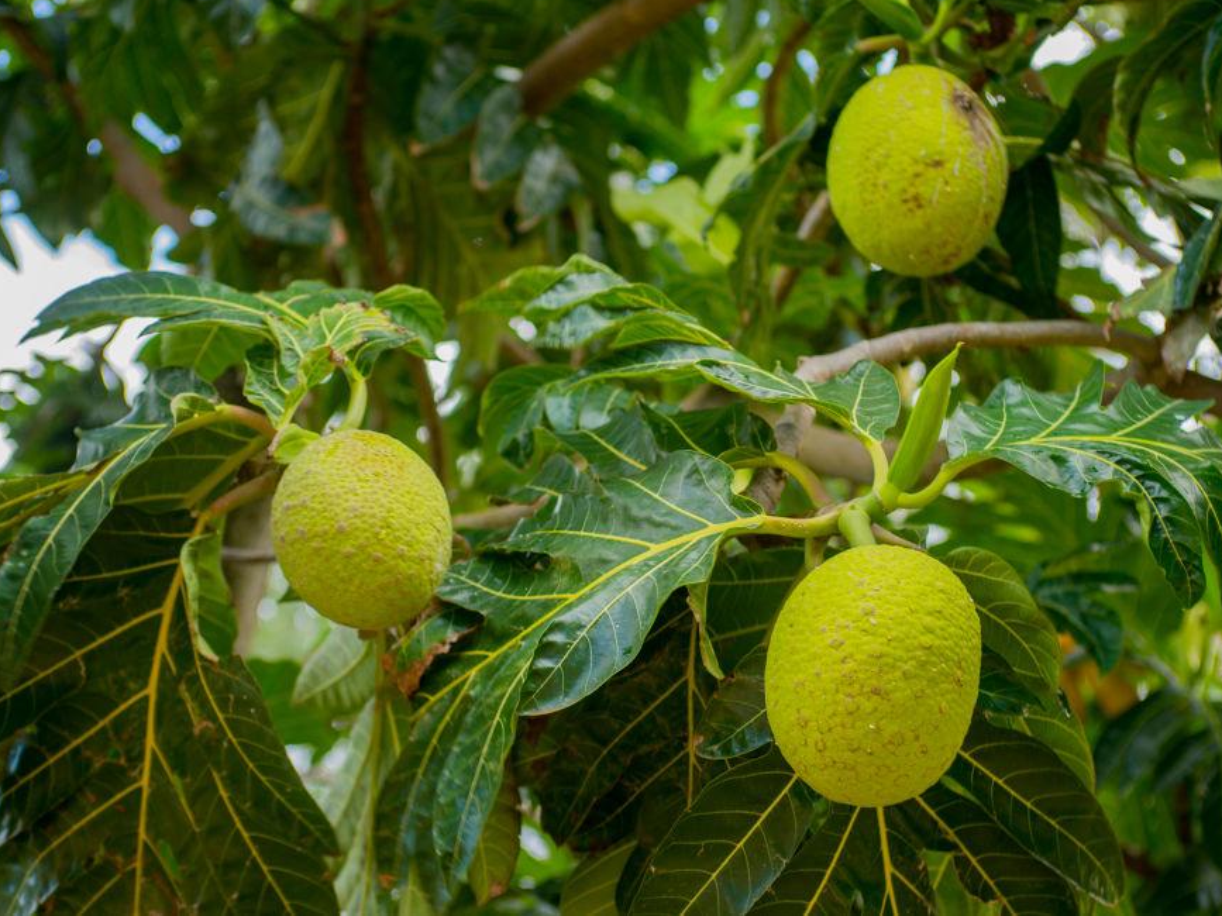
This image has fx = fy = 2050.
> What's the camera's distance to the green breadfruit fruit near column 873, row 675?
(1) 8.3 feet (2) 4.2 feet (3) 2.2 feet
(2)
> How far from the camera would you say point column 97, row 612 is?
(1) 10.4 feet (2) 7.4 feet (3) 5.2 feet
(3)
> Say the depth of point column 306, row 523.
(1) 4.6 feet (2) 2.6 feet
(1)
> Let me know the depth of point column 329, row 505.
(1) 2.4 feet (2) 4.6 feet (3) 1.2 feet (4) 9.0 feet
(2)
> Give the depth of point column 372, row 506 relative to the camera.
(1) 4.6 feet (2) 2.2 feet (3) 9.8 feet
(1)
